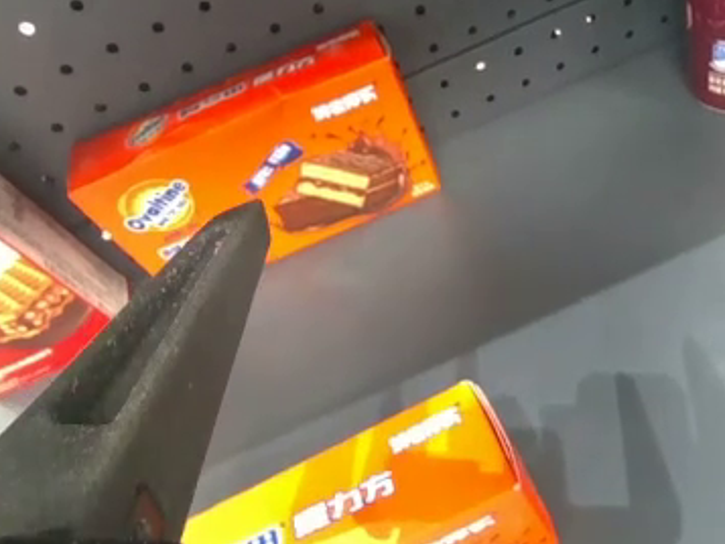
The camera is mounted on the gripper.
Q1. Which one is closer to the lens, the surface at [208, 392] or the surface at [33, 41], in this image?
A. the surface at [208, 392]
B. the surface at [33, 41]
A1. A

Q2. Of the two, the surface at [577, 441] and the surface at [514, 260], which one is farther back?
A. the surface at [514, 260]
B. the surface at [577, 441]
A2. A

Q3. What's the depth to the surface at [45, 187]?
A. 61.3cm
B. 41.3cm
A3. B

